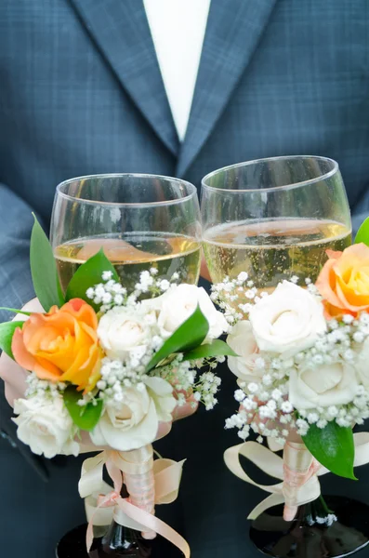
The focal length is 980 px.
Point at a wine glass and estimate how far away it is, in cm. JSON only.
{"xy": [127, 226], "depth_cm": 53.4}
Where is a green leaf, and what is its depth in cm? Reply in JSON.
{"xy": [44, 269], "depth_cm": 51.8}
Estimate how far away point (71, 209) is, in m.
0.544
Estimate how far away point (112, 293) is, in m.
0.506
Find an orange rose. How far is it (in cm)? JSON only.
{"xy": [61, 345], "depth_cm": 47.4}
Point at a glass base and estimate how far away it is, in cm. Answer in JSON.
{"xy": [131, 551], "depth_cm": 55.3}
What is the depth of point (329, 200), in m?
0.559
